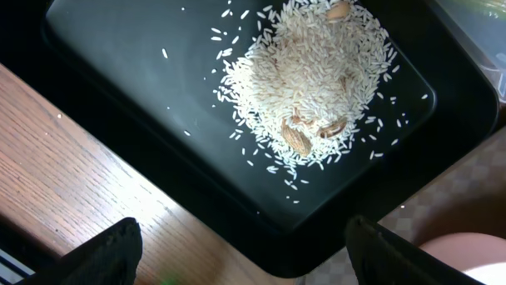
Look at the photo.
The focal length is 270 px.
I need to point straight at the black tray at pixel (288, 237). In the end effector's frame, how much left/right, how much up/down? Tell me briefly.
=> Move 1.6 in to the right and 4.3 in down.
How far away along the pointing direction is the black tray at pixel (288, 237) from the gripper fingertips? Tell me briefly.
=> About 3.9 in, forward only.
